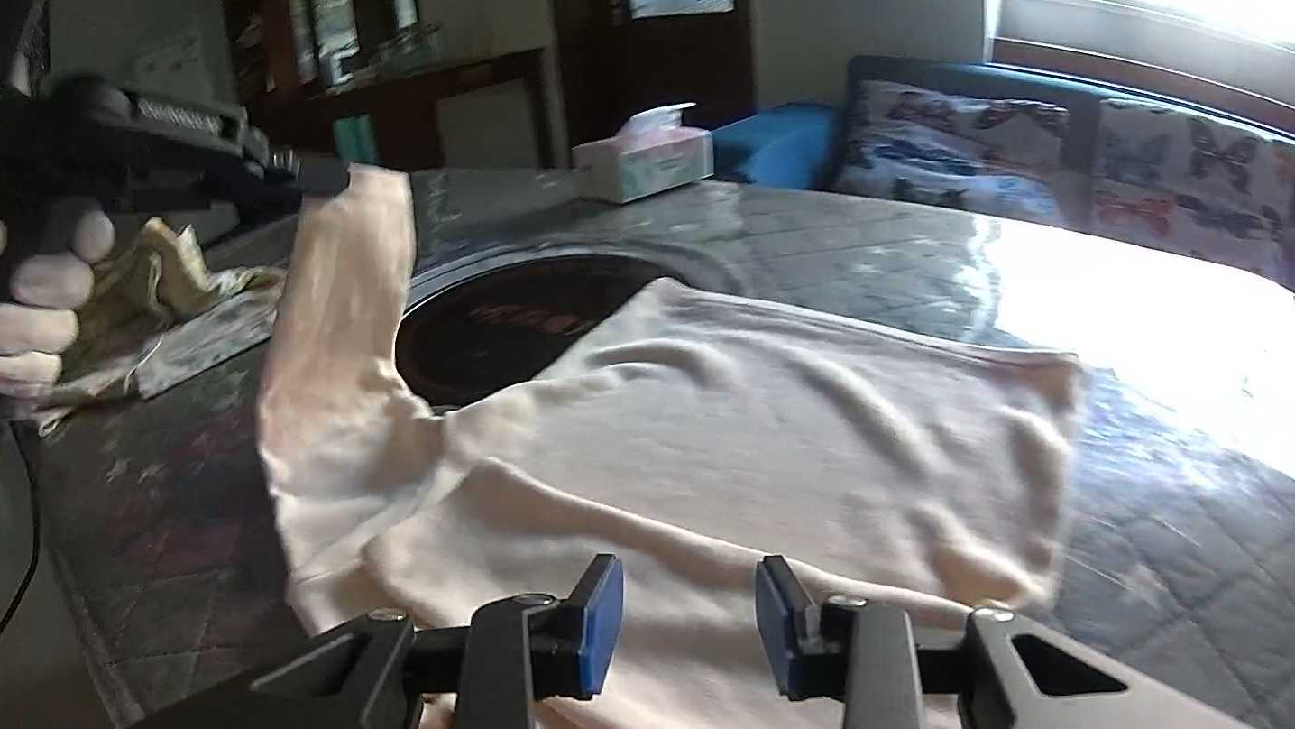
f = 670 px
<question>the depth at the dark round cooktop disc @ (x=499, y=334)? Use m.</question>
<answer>0.441</answer>
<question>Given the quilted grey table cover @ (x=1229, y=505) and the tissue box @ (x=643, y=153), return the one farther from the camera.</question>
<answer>tissue box</answer>
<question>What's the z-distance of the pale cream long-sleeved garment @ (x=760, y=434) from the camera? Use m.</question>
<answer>0.311</answer>
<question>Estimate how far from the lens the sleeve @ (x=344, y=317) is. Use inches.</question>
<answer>11.4</answer>
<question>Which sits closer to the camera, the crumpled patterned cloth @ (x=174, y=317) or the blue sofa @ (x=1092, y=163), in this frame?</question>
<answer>crumpled patterned cloth</answer>
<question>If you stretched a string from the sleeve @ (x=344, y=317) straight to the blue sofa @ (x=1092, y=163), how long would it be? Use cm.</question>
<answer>183.5</answer>
